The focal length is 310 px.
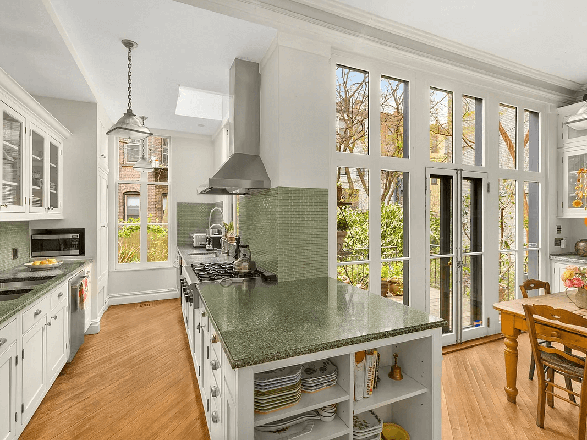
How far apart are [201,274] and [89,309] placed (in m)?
2.14

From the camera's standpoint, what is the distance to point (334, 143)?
278cm

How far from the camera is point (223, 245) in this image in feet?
15.2

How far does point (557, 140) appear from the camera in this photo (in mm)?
4168

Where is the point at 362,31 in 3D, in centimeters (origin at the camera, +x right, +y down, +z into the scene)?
(61, -165, 269)

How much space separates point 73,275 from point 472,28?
4.37 metres

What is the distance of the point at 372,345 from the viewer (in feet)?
4.57

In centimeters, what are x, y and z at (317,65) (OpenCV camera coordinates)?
(20, -132, 262)

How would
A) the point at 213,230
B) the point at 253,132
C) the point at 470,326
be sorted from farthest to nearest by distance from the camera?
1. the point at 213,230
2. the point at 470,326
3. the point at 253,132

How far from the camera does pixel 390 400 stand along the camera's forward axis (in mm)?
1471

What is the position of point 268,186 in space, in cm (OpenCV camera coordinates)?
(-21, -28, 259)

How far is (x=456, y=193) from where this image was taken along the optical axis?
3.42 m

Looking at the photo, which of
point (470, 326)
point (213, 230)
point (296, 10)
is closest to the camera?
point (296, 10)

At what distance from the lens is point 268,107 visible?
2.67 meters

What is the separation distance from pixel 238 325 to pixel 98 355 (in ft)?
8.65

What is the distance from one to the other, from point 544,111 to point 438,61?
2.07 metres

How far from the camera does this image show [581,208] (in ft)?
12.9

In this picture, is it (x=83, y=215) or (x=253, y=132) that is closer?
(x=253, y=132)

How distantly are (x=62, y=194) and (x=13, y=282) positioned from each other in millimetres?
1339

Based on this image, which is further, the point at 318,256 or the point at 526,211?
the point at 526,211

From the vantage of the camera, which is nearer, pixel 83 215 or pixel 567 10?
pixel 567 10

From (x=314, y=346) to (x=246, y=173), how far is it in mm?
1701

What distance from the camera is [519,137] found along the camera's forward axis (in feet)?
12.7
